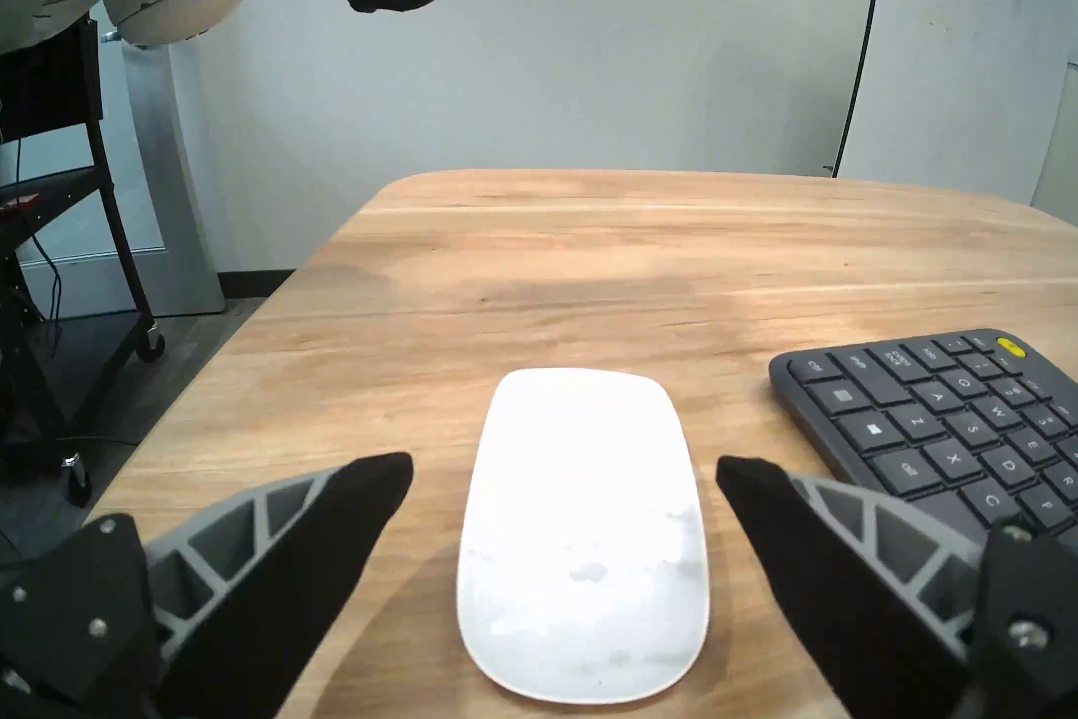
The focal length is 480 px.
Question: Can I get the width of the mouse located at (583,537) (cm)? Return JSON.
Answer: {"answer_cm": 6.1}

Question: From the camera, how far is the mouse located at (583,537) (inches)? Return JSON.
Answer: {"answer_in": 4.6}

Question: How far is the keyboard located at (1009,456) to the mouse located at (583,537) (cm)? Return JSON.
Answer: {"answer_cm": 14.0}

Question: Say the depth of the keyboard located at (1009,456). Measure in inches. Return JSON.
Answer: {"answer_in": 5.2}

